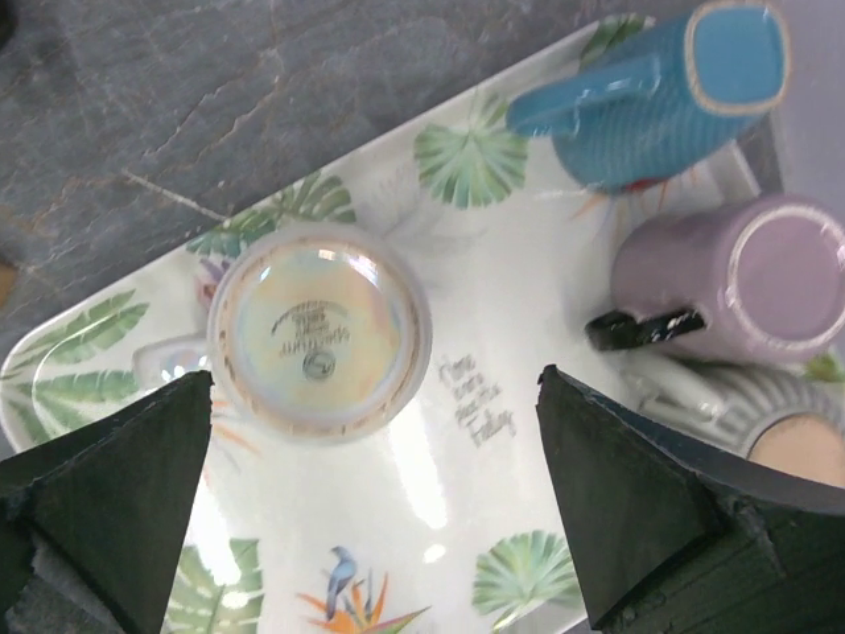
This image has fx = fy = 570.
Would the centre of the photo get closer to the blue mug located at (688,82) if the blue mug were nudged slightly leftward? yes
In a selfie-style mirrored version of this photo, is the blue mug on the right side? no
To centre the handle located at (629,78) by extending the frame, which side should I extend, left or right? right
